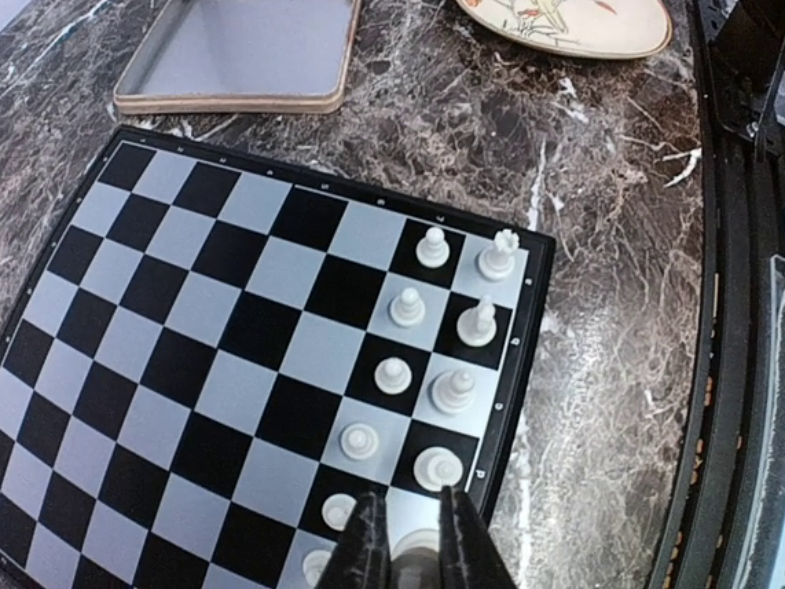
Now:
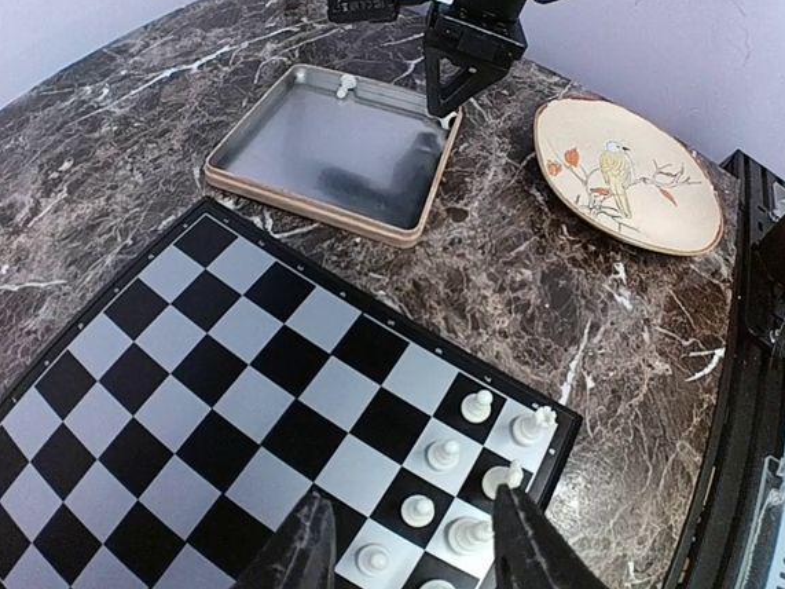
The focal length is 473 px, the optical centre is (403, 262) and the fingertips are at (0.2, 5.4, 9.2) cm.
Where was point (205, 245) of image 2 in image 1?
[127, 170]
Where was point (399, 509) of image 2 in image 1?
[373, 379]
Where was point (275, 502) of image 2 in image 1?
[244, 402]
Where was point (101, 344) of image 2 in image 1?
[50, 301]
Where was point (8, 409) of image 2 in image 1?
out of view
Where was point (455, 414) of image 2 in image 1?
[412, 263]
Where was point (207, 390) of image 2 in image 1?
[156, 309]
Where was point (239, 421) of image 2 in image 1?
[193, 330]
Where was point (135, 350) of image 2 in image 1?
[81, 294]
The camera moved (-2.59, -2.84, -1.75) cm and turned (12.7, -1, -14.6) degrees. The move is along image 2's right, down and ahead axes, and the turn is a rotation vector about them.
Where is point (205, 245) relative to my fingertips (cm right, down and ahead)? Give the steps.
Same point in image 1: (127, 170)
Lens distortion: too large to triangulate
Depth ≈ 28.1 cm
Right of the camera ≈ -12.5 cm
Down from the camera ≈ -1.0 cm
From the fingertips = (right, down, depth) - fingertips = (-12.5, -1.0, 28.1) - (0.2, 5.4, 9.2) = (-12.7, -6.4, 18.9) cm
Is that point where the fingertips would close? no
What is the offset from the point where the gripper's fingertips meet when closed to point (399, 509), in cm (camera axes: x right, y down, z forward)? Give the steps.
Same point in image 1: (373, 379)
Lens distortion: large, but it mostly cancels out here
Corrected for the turn = (373, 379) rotated by (-12.7, 1, 14.6) degrees = (334, 486)
Disparity in x = 334 - 399 = -65 px
Pixels from centre = 334 - 403 = -69 px
Depth = (focal length · move right - pixels from centre · move ahead) / disparity = (473 · (-2.59) - (-69) · (-1.75)) / (-65) = (-1225.07 - 120.75) / (-65) = -1345.82 / (-65) = 20.7 cm
Right of the camera ≈ -0.2 cm
Down from the camera ≈ 11.9 cm
From the fingertips = (right, down, depth) - fingertips = (-0.2, 11.9, 20.7) - (0.2, 5.4, 9.2) = (-0.4, 6.5, 11.5) cm
Is that point where the fingertips would close? no
